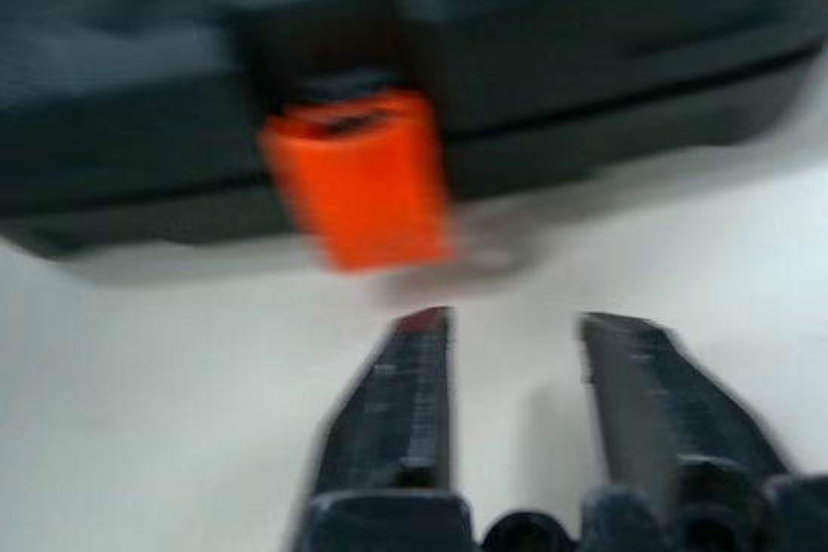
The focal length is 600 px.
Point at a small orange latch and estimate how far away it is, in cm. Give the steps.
Pixel: (357, 171)
Opposite edges: (342, 102), (370, 267)
Size in the image = sqrt((370 - 342)**2 + (267 - 102)**2) = 167 px
Physical size ~ 3.2 cm
Depth = focal length * physical size / size in the image = 600 * 3.2 / 167 = 11.5 cm
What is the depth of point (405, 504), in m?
0.060
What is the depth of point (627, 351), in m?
0.089
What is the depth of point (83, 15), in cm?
11.1
